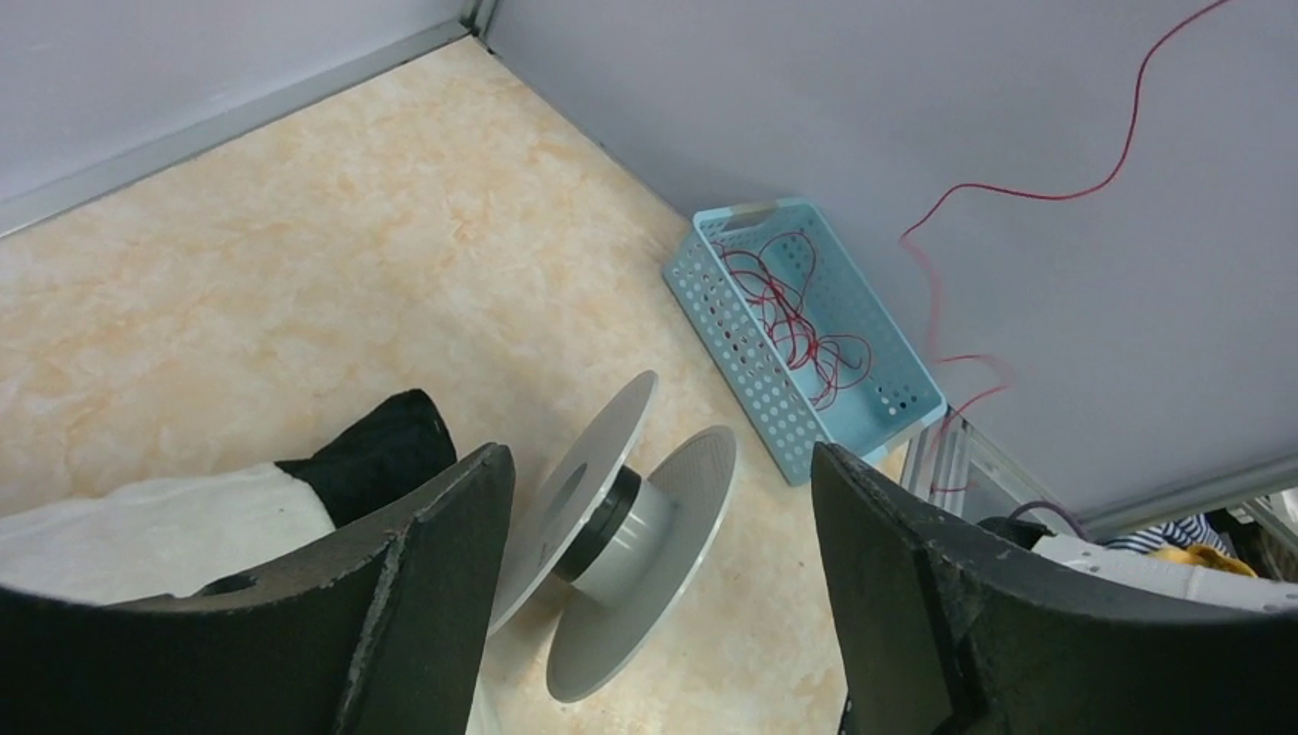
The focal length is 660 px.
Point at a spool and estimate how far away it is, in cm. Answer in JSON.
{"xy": [614, 532], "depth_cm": 39.0}
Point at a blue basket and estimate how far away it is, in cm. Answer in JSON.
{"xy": [876, 414], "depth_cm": 78.8}
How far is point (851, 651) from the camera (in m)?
0.114
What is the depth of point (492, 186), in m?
0.660
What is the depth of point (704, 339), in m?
0.699
